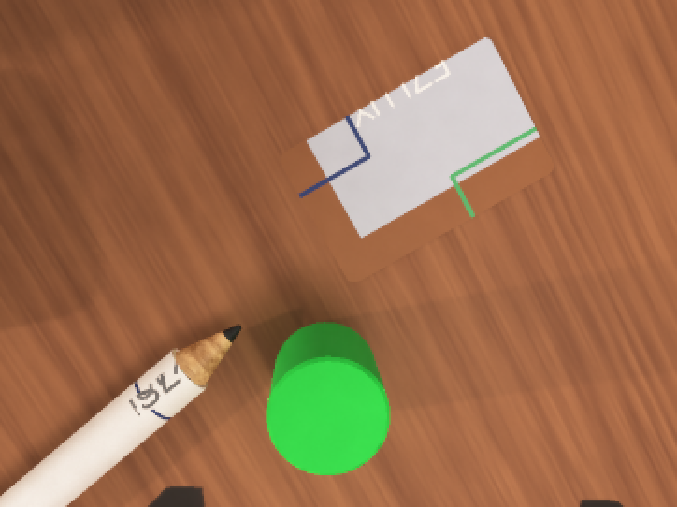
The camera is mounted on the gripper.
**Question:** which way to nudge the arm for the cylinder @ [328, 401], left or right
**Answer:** left

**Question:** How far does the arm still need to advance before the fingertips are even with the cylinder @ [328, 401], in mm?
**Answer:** 97

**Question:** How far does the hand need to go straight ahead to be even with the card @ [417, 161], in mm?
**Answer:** 174

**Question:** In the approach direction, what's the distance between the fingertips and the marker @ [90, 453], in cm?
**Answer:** 11.2

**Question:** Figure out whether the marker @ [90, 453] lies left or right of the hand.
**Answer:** left

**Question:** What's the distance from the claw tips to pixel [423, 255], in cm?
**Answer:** 17.0

